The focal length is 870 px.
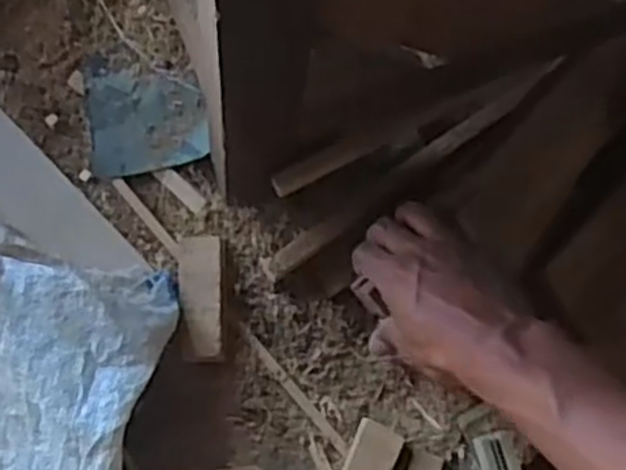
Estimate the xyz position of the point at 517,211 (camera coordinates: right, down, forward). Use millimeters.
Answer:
(145, -16, 622)

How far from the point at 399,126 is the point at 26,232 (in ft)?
0.956

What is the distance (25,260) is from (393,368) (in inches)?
10.77

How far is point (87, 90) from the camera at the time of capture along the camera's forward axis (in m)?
0.674

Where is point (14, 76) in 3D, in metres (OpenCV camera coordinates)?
(-0.239, -0.126, 0.686)

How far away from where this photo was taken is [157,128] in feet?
2.149

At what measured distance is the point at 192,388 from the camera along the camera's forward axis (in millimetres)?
624

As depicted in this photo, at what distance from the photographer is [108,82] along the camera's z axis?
2.196ft

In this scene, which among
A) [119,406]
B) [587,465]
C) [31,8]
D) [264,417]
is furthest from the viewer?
[31,8]

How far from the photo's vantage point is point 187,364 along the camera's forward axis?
2.048ft

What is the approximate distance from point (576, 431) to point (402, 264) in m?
0.153

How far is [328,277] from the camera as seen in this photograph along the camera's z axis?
2.097 feet

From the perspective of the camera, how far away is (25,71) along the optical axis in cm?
68.7

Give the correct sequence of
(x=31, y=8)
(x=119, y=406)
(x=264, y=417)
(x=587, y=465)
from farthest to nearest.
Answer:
(x=31, y=8) → (x=264, y=417) → (x=119, y=406) → (x=587, y=465)

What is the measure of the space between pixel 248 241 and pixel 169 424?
0.474 feet

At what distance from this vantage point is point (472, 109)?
0.680 metres

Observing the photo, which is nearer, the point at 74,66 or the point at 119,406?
the point at 119,406

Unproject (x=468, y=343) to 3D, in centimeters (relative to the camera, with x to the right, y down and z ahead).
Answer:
(8.8, 6.1, 49.0)

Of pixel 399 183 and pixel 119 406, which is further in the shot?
pixel 399 183

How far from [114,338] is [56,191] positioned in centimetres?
16.6

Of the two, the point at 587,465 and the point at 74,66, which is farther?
the point at 74,66

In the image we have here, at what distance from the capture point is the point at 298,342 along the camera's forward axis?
63.7cm

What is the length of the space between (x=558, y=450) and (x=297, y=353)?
0.247 meters
